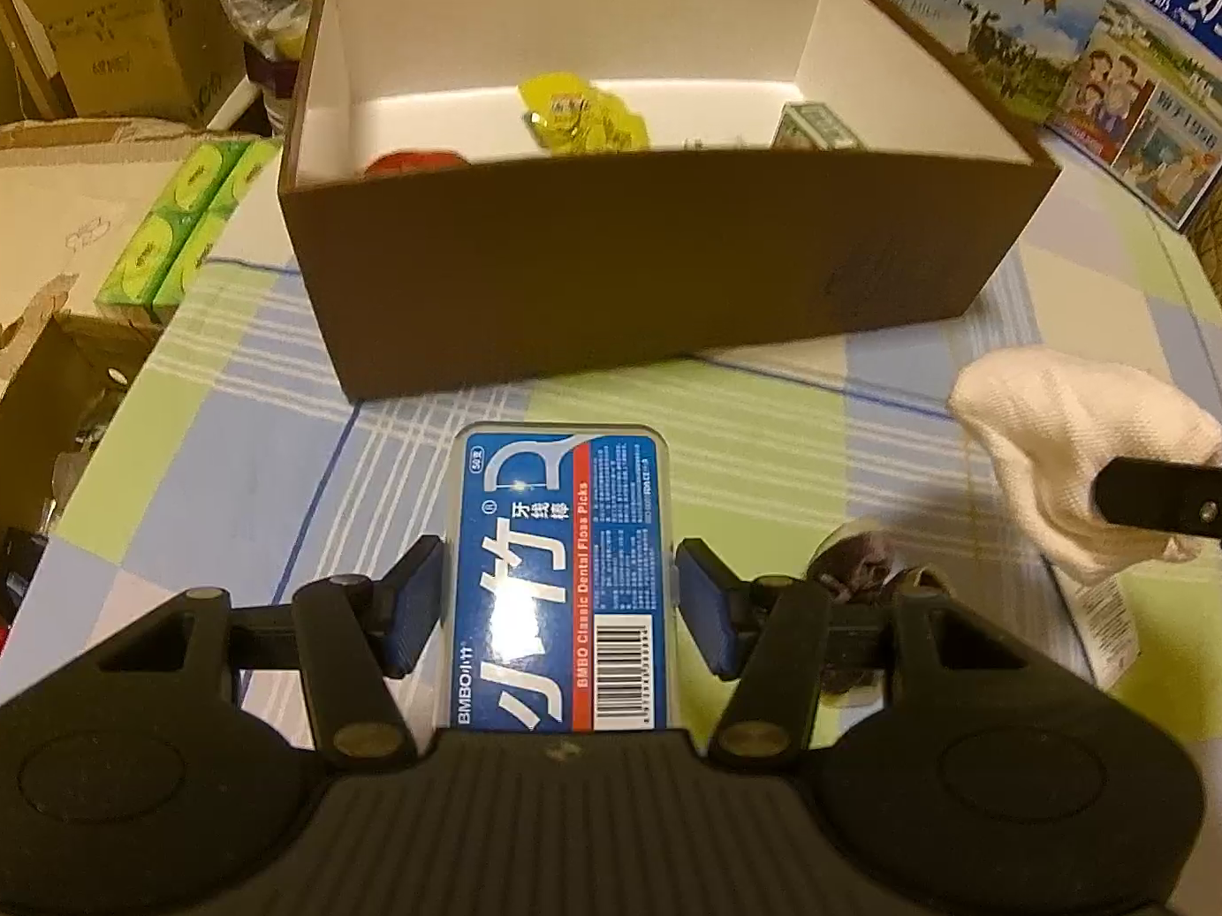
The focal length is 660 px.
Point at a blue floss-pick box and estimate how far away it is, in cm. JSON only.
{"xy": [564, 538], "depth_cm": 14.6}
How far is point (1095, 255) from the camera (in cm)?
39.0
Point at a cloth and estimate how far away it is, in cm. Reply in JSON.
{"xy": [1076, 441], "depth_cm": 14.5}
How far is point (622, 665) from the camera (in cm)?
13.2
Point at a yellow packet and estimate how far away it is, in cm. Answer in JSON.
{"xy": [581, 114], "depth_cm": 37.6}
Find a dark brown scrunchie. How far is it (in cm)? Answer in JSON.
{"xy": [864, 564], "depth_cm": 21.1}
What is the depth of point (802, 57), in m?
0.438
